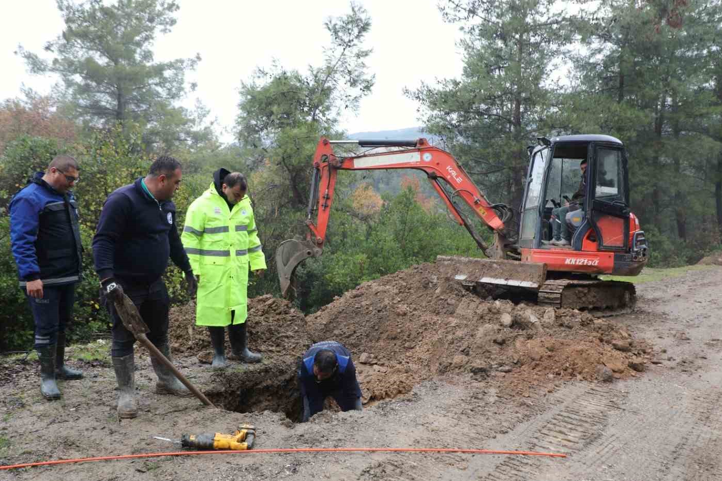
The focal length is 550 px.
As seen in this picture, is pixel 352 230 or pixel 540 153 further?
pixel 352 230

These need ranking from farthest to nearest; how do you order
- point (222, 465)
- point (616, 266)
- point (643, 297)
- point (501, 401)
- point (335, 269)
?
point (335, 269) > point (643, 297) > point (616, 266) > point (501, 401) > point (222, 465)

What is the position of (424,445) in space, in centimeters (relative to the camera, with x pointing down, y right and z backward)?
(136, 42, -364)

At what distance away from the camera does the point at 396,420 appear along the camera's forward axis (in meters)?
4.09

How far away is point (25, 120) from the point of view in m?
23.6

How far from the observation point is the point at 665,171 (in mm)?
22781

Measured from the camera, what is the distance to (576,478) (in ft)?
10.8

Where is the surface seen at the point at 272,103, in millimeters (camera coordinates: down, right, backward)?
(-4297, -2764, -17369)

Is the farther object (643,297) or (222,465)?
(643,297)

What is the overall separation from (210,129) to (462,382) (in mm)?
30006

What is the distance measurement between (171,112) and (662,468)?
84.0ft

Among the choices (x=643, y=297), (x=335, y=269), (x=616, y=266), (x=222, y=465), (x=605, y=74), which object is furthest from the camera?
(x=605, y=74)

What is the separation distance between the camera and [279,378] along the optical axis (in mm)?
5634

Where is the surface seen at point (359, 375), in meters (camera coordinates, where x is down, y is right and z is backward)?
(1.59, -0.02, -6.49)

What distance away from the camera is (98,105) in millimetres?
24452

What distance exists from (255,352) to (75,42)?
880 inches

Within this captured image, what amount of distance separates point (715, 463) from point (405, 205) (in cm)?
1301

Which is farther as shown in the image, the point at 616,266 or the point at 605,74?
the point at 605,74

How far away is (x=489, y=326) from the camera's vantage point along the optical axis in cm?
602

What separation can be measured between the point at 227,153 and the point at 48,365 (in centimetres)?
1645

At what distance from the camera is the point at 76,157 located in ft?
35.9

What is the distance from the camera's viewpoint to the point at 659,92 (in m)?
21.7

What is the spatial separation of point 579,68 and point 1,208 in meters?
20.7
